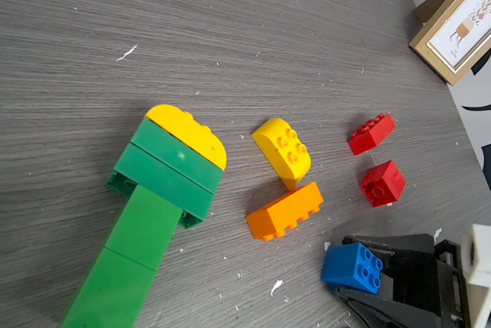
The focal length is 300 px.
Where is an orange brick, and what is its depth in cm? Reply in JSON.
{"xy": [279, 216], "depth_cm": 22.8}
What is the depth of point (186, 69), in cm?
25.9
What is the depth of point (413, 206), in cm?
41.0
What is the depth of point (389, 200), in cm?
34.2
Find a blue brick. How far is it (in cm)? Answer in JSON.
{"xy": [352, 265], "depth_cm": 25.6}
